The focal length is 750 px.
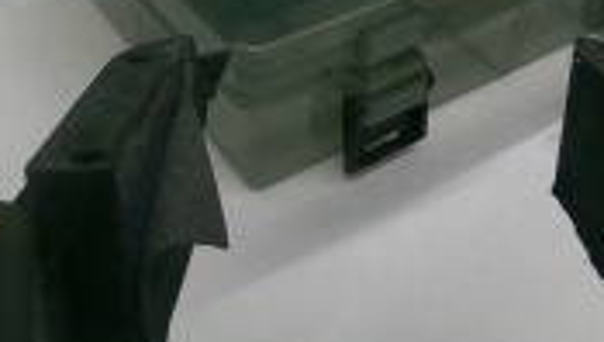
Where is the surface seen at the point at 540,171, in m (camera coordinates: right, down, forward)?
(0.069, 0.000, 0.213)

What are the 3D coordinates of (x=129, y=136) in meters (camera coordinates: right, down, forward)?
(-0.019, -0.004, 0.084)

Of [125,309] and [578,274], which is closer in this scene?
[125,309]

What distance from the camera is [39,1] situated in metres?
0.261

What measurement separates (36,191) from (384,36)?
12.1cm

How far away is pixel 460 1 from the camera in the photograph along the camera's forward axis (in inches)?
7.80

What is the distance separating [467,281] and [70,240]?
0.126 metres

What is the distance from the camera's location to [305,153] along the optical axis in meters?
0.203

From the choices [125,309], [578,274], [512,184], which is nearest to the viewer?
[125,309]

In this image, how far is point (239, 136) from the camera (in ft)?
0.637

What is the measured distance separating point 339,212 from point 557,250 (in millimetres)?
58

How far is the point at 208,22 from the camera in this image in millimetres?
178

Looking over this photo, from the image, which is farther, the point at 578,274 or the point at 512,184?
the point at 512,184

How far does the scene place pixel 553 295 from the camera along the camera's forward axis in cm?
18.4

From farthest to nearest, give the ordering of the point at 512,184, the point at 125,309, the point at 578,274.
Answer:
the point at 512,184 > the point at 578,274 > the point at 125,309

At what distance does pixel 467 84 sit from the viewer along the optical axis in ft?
0.755

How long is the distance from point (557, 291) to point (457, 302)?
0.085 ft

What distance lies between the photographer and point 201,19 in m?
0.179

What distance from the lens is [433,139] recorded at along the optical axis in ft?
0.722

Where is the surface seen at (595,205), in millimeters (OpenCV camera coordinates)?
(41, 5, 103)

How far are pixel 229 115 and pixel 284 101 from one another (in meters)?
0.020

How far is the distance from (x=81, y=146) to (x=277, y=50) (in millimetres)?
95

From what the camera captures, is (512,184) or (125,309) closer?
(125,309)
